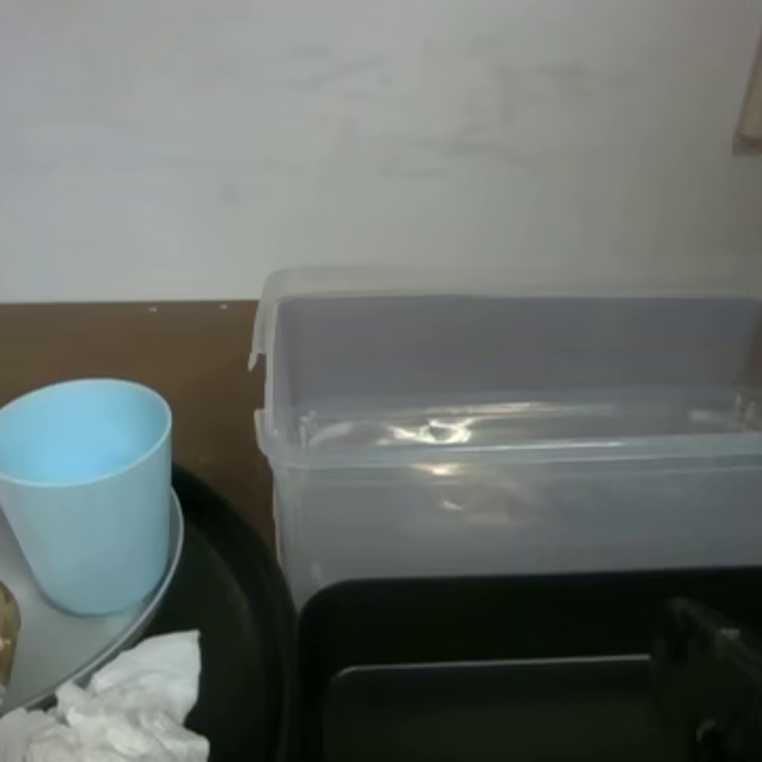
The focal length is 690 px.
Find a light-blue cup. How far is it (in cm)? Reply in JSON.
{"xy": [75, 443], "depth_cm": 31.9}
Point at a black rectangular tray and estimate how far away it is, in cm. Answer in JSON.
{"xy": [487, 667], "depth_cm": 28.6}
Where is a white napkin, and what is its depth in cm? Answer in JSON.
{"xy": [111, 722], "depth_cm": 23.0}
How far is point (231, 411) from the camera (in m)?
0.468
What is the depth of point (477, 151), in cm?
56.9
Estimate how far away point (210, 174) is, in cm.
57.8
